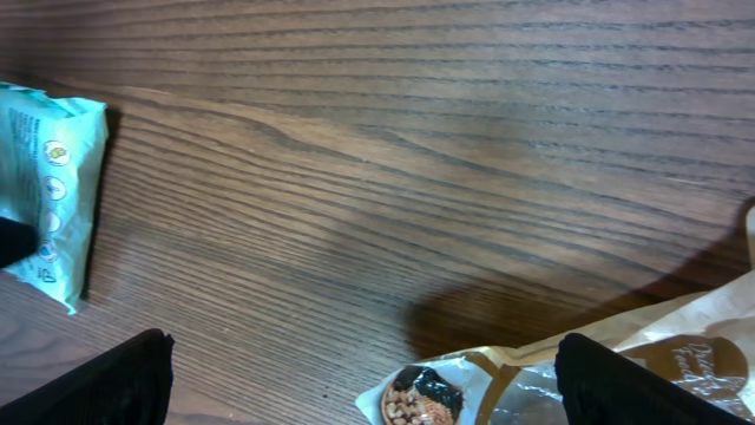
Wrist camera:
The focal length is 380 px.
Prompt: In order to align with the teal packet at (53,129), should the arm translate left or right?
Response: I'm going with left.

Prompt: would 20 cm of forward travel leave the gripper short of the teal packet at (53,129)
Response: no

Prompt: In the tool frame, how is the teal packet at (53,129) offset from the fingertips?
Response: The gripper should go 15.8 cm to the left, 3.0 cm up and 11.3 cm forward.

